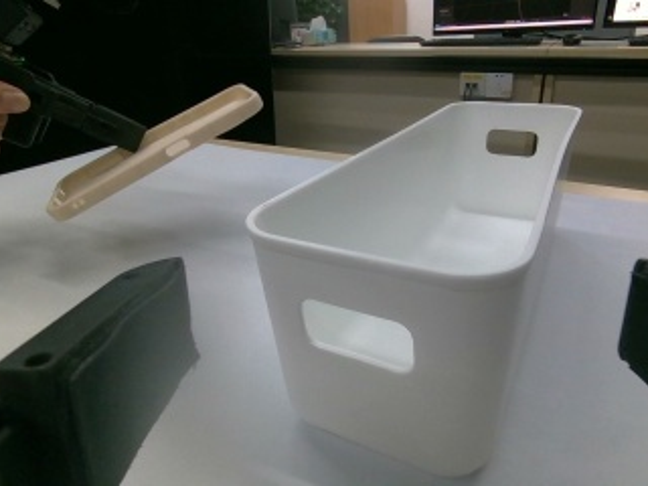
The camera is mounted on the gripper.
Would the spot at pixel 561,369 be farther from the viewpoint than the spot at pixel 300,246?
Yes.
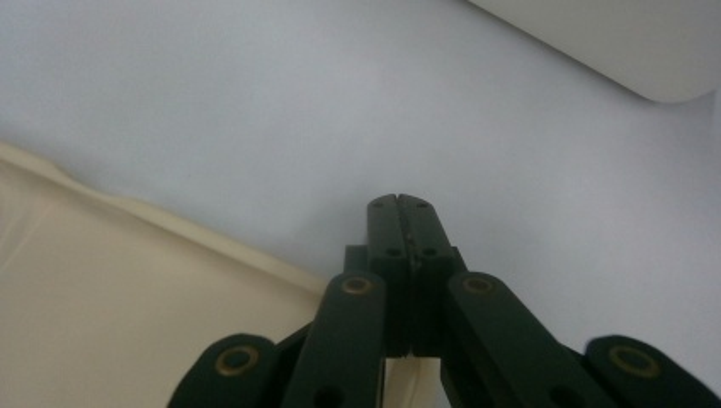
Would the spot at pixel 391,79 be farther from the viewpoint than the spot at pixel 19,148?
Yes.
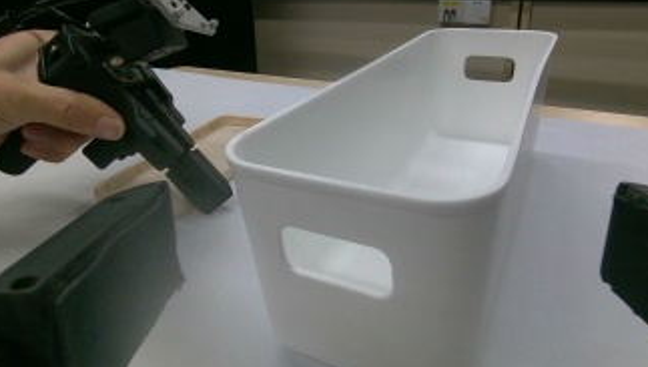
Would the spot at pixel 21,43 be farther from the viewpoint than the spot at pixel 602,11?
No.
